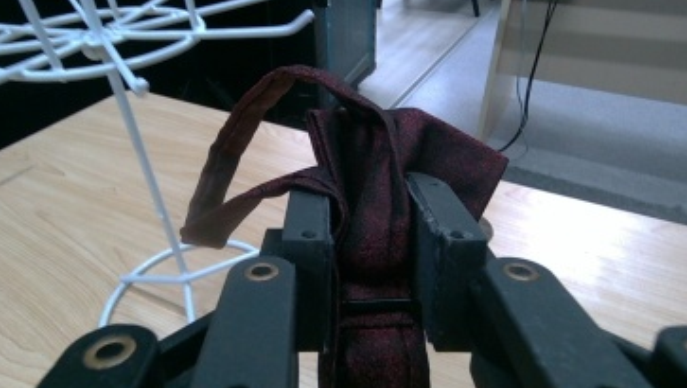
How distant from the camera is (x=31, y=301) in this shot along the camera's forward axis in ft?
1.052

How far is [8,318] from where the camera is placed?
0.309 m

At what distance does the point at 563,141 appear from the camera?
1.674 metres

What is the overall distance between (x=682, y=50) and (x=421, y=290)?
1.444 m

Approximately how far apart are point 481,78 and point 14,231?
2183 mm

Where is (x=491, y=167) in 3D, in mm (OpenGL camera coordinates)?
(35, 6, -98)

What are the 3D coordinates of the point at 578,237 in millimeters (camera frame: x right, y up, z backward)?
(199, -37, -352)

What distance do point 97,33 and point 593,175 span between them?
1661 mm

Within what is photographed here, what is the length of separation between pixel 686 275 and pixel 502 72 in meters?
1.215

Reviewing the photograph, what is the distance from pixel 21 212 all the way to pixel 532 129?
5.795ft

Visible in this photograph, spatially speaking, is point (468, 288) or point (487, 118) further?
point (487, 118)

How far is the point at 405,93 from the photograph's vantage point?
209.4cm

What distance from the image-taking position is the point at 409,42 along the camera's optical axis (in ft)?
8.794

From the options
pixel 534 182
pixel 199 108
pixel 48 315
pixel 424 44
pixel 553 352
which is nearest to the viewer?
pixel 553 352

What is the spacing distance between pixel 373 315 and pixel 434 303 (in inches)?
0.56

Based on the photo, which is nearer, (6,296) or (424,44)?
(6,296)

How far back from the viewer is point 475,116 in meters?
1.878

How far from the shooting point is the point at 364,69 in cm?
216.3

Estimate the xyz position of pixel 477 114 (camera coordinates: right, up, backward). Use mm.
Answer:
(614, 364, -1888)

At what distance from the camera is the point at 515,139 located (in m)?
1.522

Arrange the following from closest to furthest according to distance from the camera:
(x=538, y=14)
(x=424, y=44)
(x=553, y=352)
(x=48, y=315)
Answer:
1. (x=553, y=352)
2. (x=48, y=315)
3. (x=538, y=14)
4. (x=424, y=44)

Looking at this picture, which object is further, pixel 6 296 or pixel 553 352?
pixel 6 296

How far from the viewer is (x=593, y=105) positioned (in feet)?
6.171
